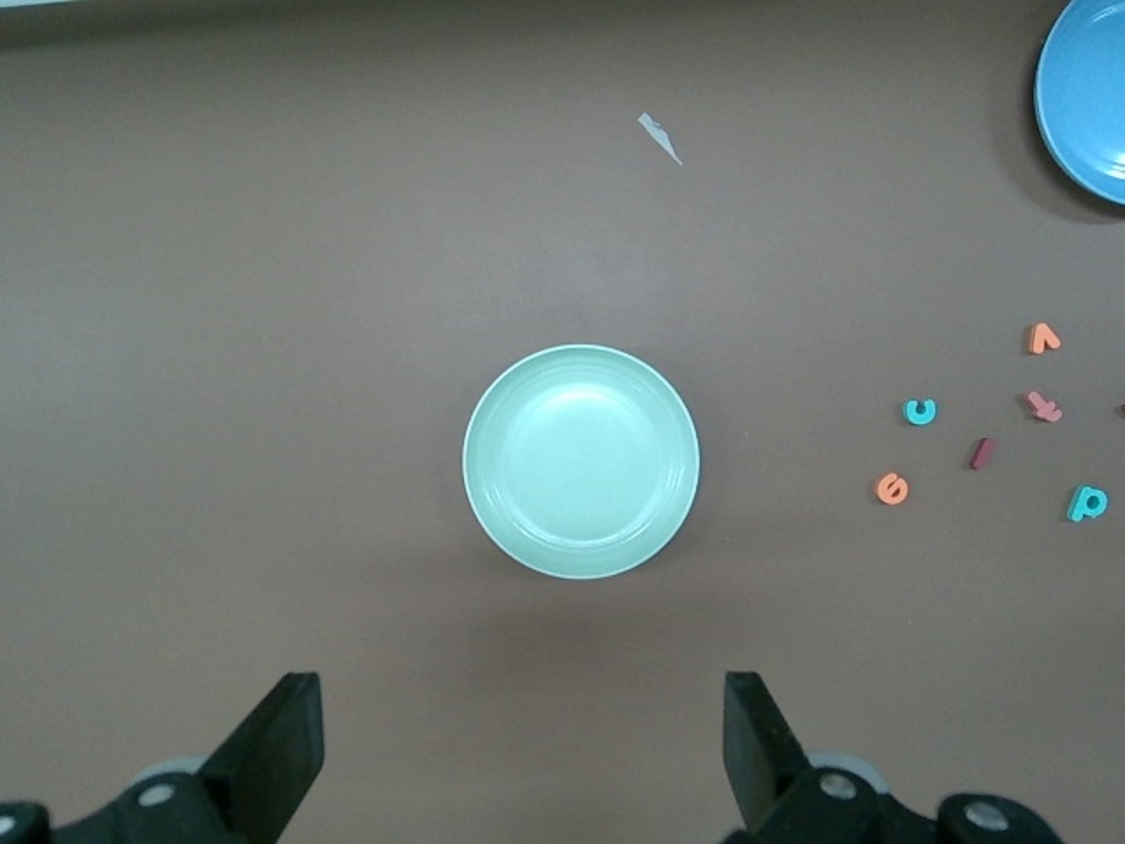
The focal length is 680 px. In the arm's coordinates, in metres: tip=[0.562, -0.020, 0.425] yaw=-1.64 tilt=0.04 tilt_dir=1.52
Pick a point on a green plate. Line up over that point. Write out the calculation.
Green plate: pixel (580, 463)
Going straight down, the gripper lands at: (576, 458)
Offset right in the picture ≈ 0.003 m
Offset up in the picture ≈ -0.005 m
Picture right, in the arm's axes = (cos(yaw), sin(yaw)) = (cos(-1.64), sin(-1.64)) = (-0.069, -0.998)
Picture up, in the arm's axes = (-sin(yaw), cos(yaw)) = (0.998, -0.069)
Move = offset right * picture right + offset up * picture up = 0.003 * (-0.069, -0.998) + (-0.005) * (0.998, -0.069) = (-0.005, -0.003) m
New position = tip + move = (0.562, -0.020) + (-0.005, -0.003) = (0.557, -0.023) m
Length of the move = sqrt((-0.005)^2 + (-0.003)^2) = 0.006 m
Lined up to begin with (within 0.02 m)? 0.006 < 0.02, so yes
